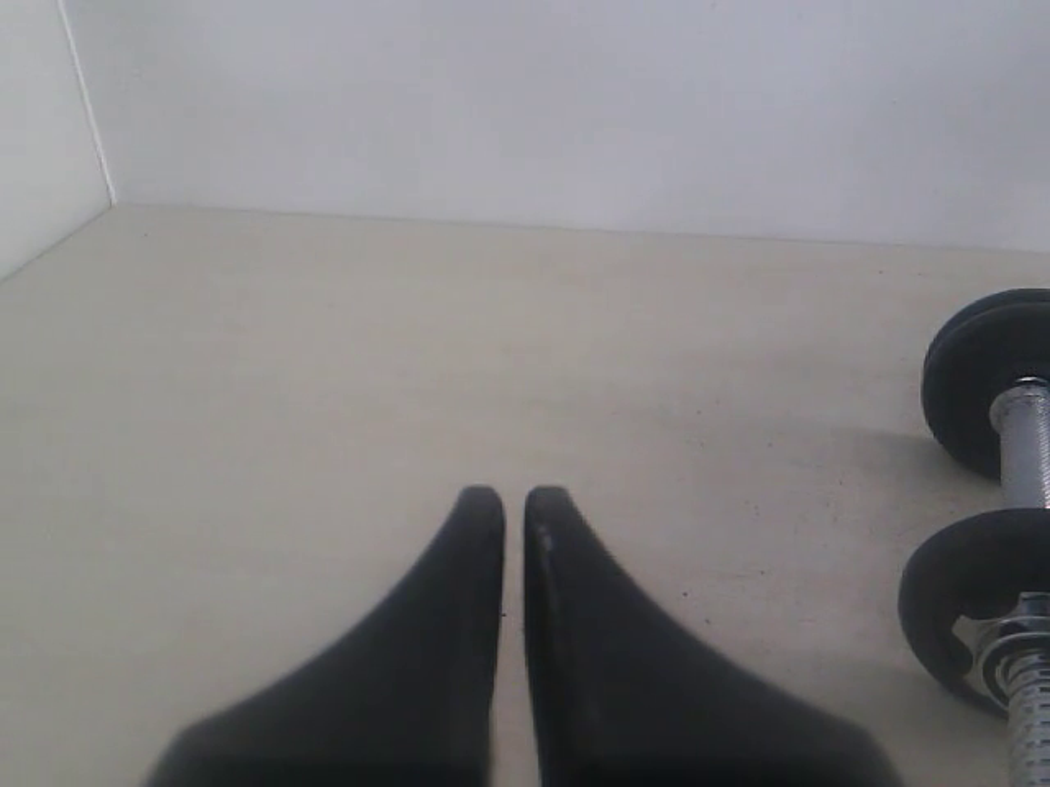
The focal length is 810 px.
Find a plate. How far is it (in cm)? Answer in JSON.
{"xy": [993, 382], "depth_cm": 37.8}
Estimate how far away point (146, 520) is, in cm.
36.8
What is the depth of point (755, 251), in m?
0.626
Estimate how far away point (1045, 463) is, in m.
0.316
